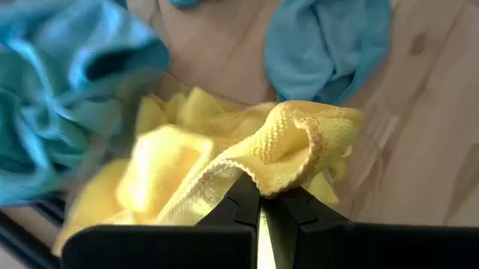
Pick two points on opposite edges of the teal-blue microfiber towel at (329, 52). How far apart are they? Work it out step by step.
Real span ≈ 17.0 cm
Opposite edges: (264, 52), (386, 52)
Span in pixels = 386 - 264 = 122 px
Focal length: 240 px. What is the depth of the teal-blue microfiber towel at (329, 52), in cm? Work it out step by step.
Depth = focal length · real span / span in pixels = 240 · 17.0 / 122 = 33.4 cm
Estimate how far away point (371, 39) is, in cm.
33.3
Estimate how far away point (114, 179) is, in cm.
27.3
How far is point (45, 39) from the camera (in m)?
0.244
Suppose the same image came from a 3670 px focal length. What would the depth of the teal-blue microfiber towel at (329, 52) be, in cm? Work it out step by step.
Depth = focal length · real span / span in pixels = 3670 · 17.0 / 122 = 511.4 cm
